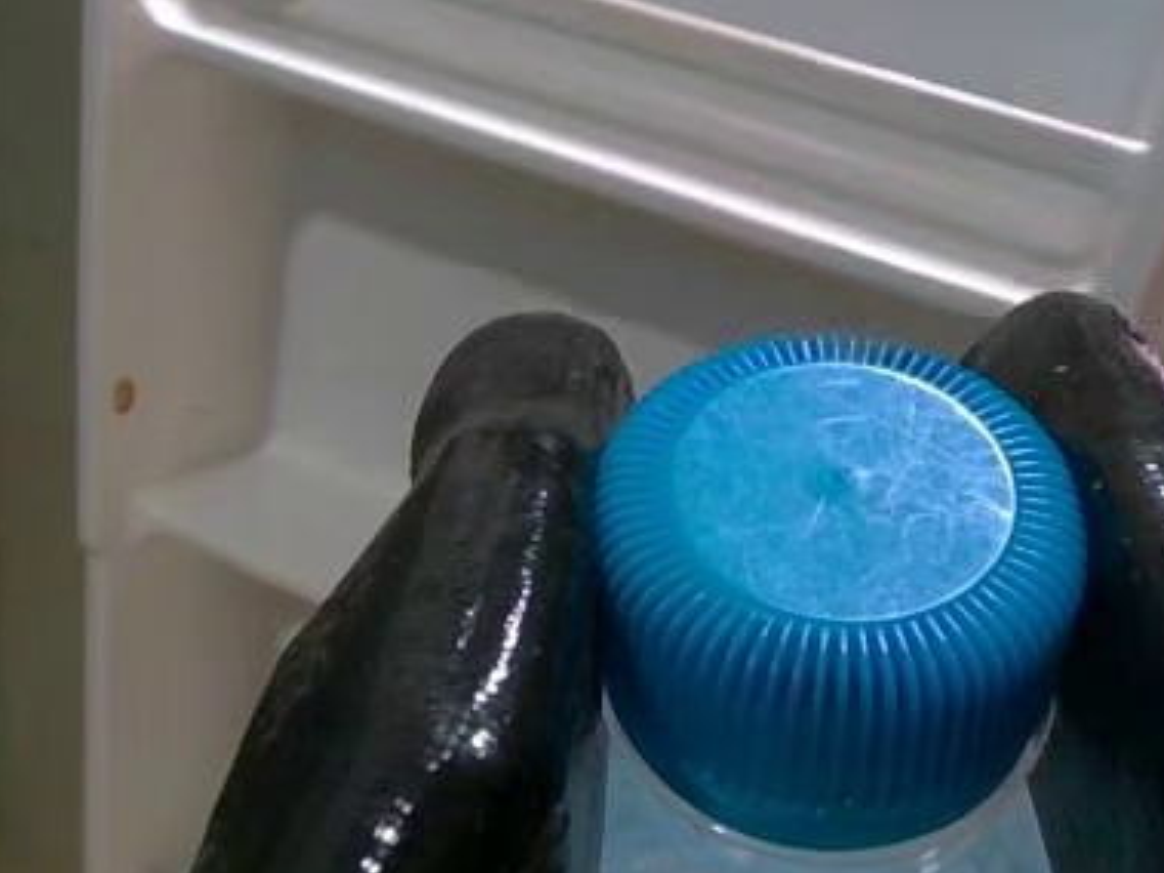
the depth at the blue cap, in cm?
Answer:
7.0 centimeters
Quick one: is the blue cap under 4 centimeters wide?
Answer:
yes
